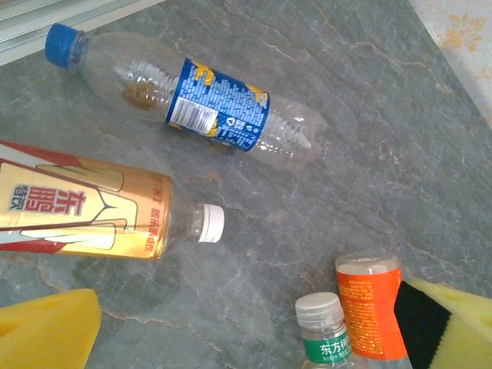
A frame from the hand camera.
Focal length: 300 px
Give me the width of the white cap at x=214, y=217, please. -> 1.6 cm
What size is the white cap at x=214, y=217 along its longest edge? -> 2.9 cm
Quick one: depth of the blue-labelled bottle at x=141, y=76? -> 22.9 cm
